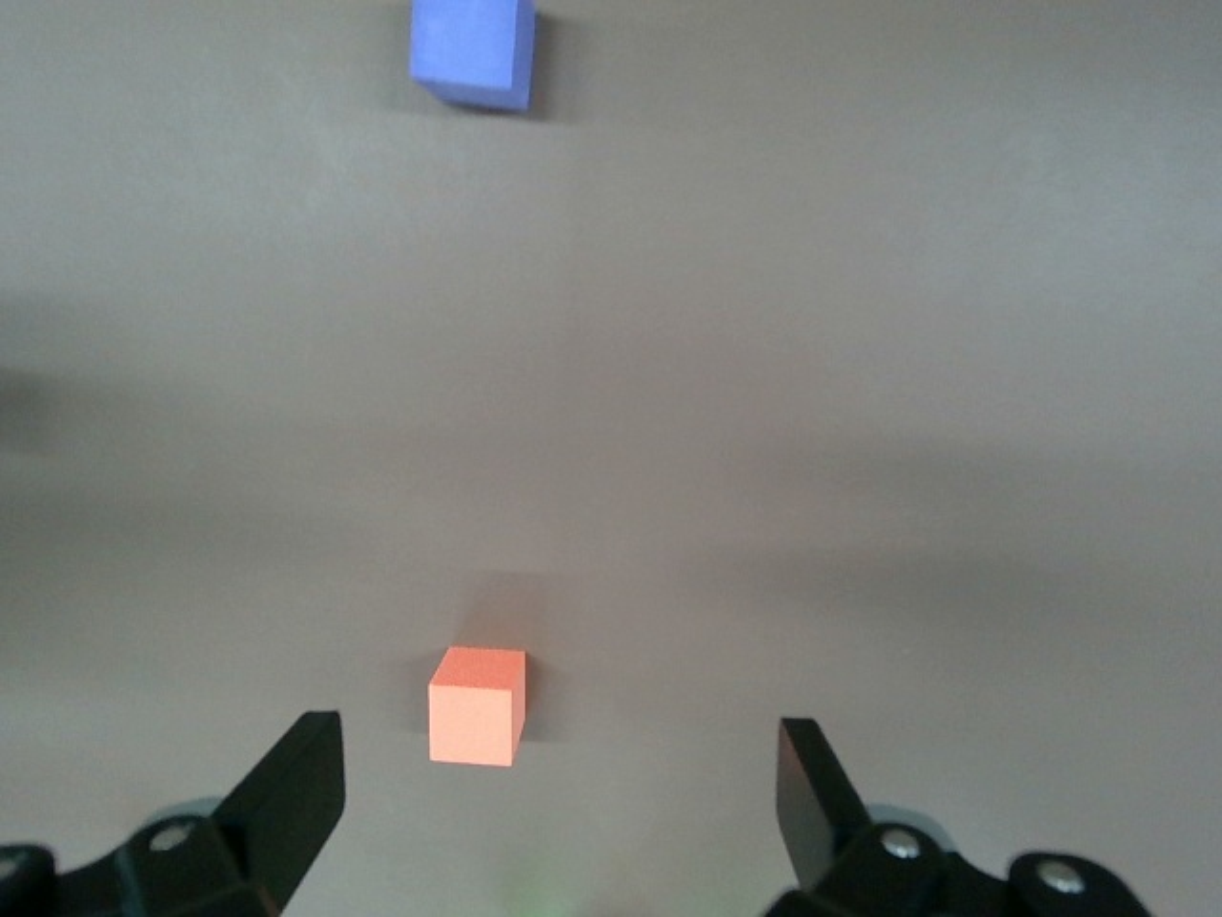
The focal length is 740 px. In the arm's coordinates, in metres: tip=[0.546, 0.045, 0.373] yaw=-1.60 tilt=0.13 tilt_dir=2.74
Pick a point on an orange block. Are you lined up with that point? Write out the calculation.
Orange block: at (478, 703)
Going straight down, the gripper lands at: (619, 424)
Error right in the picture ≈ -0.100 m
Error up in the picture ≈ -0.193 m
Picture right, in the arm's axes = (cos(yaw), sin(yaw)) = (cos(-1.60), sin(-1.60)) = (-0.029, -1.000)
Picture up, in the arm's axes = (-sin(yaw), cos(yaw)) = (1.000, -0.029)
Move = error right · picture right + error up · picture up = -0.100 · (-0.029, -1.000) + (-0.193) · (1.000, -0.029) = (-0.190, 0.106) m
Goal = tip + move = (0.546, 0.045) + (-0.190, 0.106) = (0.356, 0.151) m
Length of the move = √((-0.190)² + 0.106²) = 0.218 m
Lined up (within 0.02 m)? 0.218 ≥ 0.02, so no
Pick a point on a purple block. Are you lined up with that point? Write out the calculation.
Purple block: at (472, 50)
Going straight down, the gripper lands at: (619, 424)
Error right in the picture ≈ -0.081 m
Error up in the picture ≈ 0.228 m
Picture right, in the arm's axes = (cos(yaw), sin(yaw)) = (cos(-1.60), sin(-1.60)) = (-0.029, -1.000)
Picture up, in the arm's axes = (-sin(yaw), cos(yaw)) = (1.000, -0.029)
Move = error right · picture right + error up · picture up = -0.081 · (-0.029, -1.000) + 0.228 · (1.000, -0.029) = (0.230, 0.074) m
Goal = tip + move = (0.546, 0.045) + (0.230, 0.074) = (0.776, 0.119) m
Length of the move = √(0.230² + 0.074²) = 0.242 m
Lined up (within 0.02 m)? 0.242 ≥ 0.02, so no
